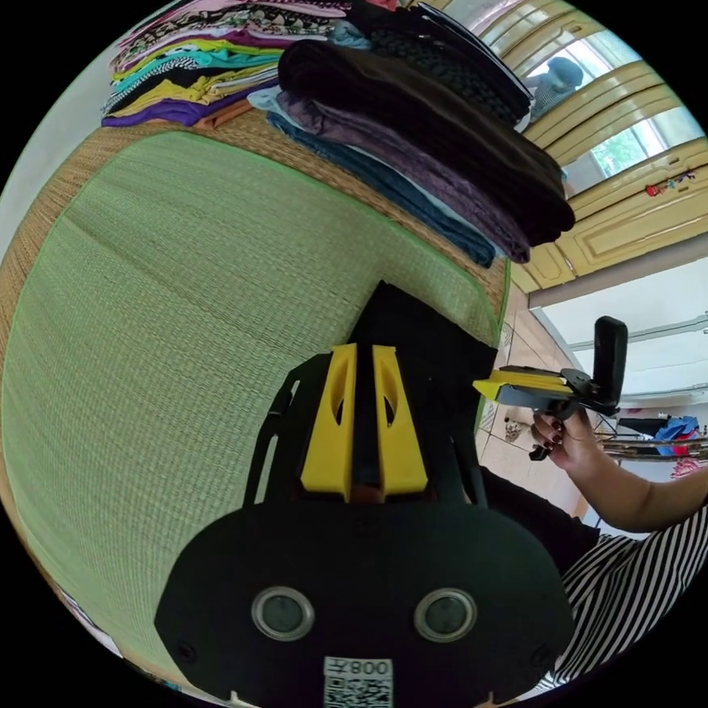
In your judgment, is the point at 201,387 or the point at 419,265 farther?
the point at 419,265

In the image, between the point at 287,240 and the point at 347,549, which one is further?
the point at 287,240

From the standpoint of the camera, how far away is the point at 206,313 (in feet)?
0.755

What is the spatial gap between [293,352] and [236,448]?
12.9cm

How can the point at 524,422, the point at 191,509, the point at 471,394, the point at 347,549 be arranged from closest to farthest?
the point at 347,549
the point at 191,509
the point at 471,394
the point at 524,422

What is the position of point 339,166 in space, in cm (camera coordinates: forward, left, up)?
(30.5, 2.7, 31.7)

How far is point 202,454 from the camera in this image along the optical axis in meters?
0.210

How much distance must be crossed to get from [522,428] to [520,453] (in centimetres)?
26.3

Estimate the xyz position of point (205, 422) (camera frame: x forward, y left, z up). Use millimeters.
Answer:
(217, 168, -76)

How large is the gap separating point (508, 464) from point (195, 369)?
187.5 centimetres

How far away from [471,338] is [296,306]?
0.254 m

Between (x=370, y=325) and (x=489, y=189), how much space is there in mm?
276

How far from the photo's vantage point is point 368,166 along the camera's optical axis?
0.286 m

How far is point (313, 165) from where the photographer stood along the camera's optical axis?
0.967 ft

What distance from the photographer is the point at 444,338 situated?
12.00 inches

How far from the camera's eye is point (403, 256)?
12.56 inches

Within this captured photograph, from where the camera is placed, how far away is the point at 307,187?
287 millimetres

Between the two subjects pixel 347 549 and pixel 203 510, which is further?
pixel 203 510

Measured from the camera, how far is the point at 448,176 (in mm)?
256

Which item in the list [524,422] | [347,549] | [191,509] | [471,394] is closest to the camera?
[347,549]

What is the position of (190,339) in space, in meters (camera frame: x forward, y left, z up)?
(0.221, 0.189, 0.018)

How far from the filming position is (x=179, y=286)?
0.221 m

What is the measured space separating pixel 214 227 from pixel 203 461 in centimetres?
29.1
